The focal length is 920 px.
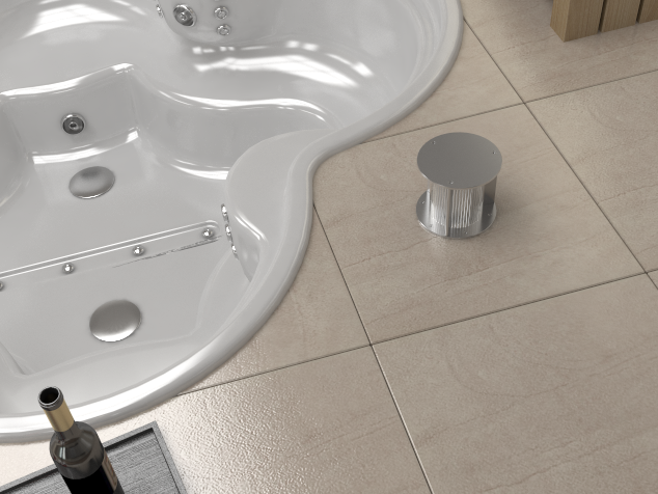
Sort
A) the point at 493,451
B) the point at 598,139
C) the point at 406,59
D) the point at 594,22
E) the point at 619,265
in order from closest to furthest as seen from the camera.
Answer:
the point at 493,451, the point at 619,265, the point at 598,139, the point at 594,22, the point at 406,59

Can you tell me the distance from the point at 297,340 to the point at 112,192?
4.62 feet

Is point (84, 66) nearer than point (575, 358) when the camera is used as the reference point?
No

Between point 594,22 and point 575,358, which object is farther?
point 594,22

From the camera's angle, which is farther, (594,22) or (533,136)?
(594,22)

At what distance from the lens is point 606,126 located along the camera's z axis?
192 cm

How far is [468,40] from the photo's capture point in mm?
2146

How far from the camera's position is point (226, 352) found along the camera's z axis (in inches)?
61.6

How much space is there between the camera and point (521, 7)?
2221 mm

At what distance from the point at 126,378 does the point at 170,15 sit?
1135mm

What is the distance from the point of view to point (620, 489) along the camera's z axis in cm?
138

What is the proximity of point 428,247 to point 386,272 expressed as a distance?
3.8 inches

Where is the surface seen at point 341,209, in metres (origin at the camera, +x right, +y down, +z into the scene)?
(0.02, -0.07, 1.80)

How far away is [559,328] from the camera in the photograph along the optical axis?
1.58 m

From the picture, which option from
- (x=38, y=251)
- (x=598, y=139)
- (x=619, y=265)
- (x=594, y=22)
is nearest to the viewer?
(x=619, y=265)

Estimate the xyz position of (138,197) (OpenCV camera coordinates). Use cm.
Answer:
(-58, -15, 279)

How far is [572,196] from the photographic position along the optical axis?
1790 millimetres

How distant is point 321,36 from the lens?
270 centimetres

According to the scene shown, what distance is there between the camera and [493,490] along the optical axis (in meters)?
1.38

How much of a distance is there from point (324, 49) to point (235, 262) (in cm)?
80

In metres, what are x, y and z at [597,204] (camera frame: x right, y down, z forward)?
(0.50, -0.08, 1.78)

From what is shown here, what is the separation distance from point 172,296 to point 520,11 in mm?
1153

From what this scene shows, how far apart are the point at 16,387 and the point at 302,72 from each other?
126 centimetres
